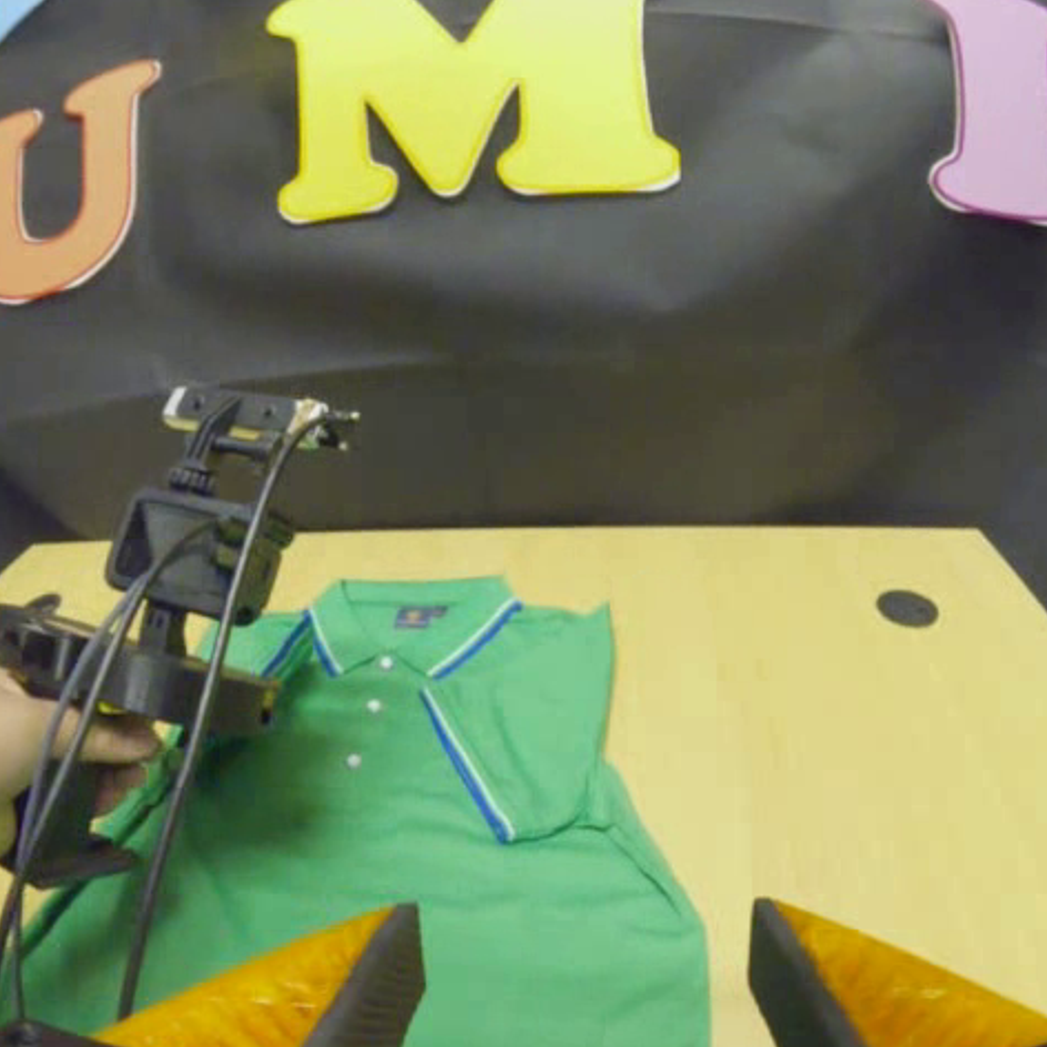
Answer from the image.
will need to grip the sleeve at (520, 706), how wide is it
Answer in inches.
About 4.4 in.
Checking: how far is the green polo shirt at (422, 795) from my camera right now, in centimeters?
Around 41.3 cm.
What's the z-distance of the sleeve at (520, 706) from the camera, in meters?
0.479 m from the camera.
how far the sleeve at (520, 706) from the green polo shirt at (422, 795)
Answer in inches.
~4.0 in
